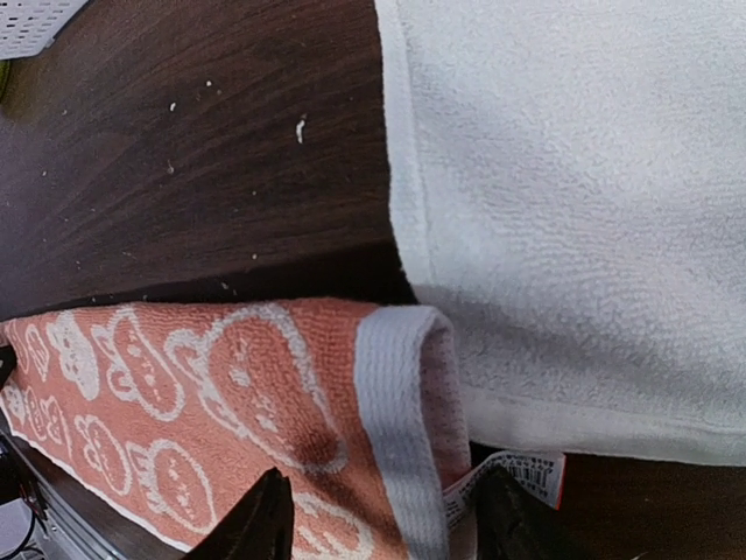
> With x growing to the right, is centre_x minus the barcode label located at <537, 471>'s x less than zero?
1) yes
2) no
1) yes
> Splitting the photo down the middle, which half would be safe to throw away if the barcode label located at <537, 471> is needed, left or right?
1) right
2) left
2) left
